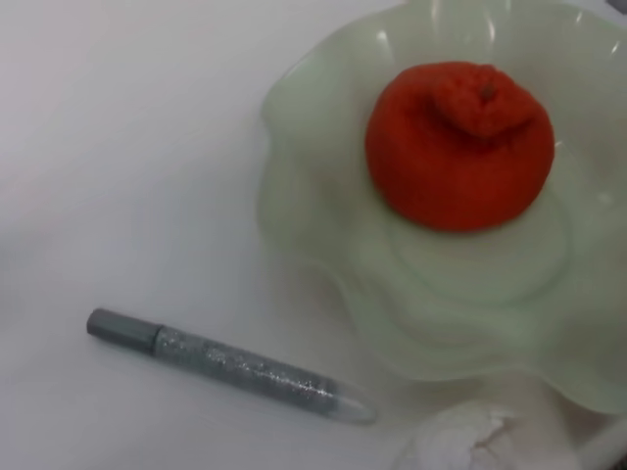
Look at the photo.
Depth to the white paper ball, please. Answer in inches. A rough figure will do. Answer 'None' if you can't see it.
9 inches
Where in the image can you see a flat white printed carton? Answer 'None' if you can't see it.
None
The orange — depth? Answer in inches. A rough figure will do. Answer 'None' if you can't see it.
10 inches
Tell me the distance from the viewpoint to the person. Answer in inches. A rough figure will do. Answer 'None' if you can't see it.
None
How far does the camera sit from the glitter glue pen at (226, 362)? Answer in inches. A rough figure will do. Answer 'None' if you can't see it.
10 inches
